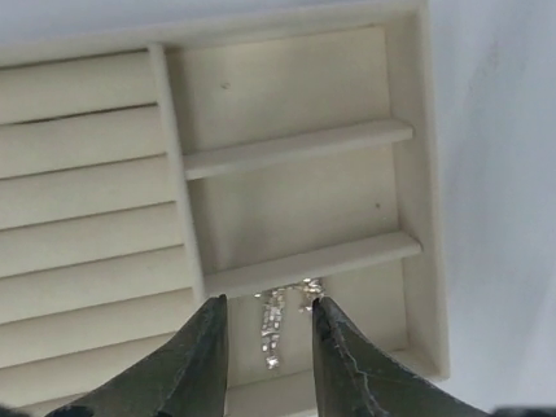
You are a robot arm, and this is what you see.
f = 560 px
Q1. Which of the spot at pixel <366, 194> and the spot at pixel <14, 321> is at the front, depth-wise? Reply in plain English.
A1. The spot at pixel <14, 321> is closer.

Q2. Distance of the spot at pixel <345, 18> from camera < 16 inches? Yes or no?
A2. Yes.

Q3. Please determine how far apart the spot at pixel <14, 321> and the spot at pixel <268, 268> are. Report lengths in inches. Reply in plain English.
A3. Approximately 3 inches.

Q4. camera to the spot at pixel <268, 268> distance pls
Report lengths in inches. Reply in plain English.
A4. The camera is 8 inches from the spot at pixel <268, 268>.

